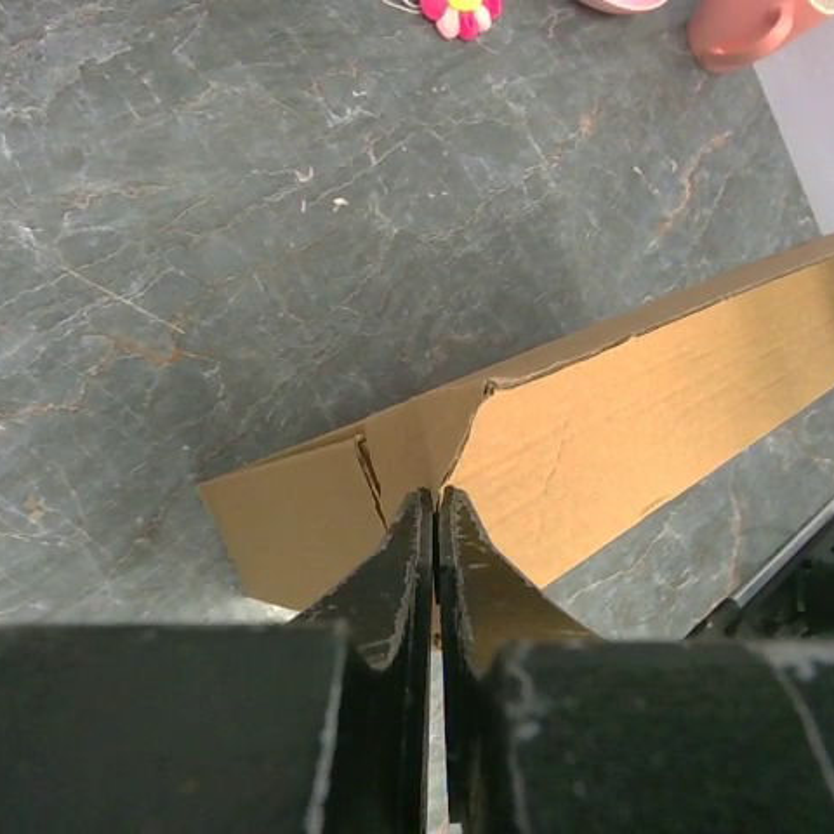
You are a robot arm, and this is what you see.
Gripper aimed at the box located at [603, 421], within 3 cm? Reply YES or NO. Answer: NO
How far ahead, along the approach direction, is the box from the gripper fingers in centimeters? Answer: I'd say 5.6 cm.
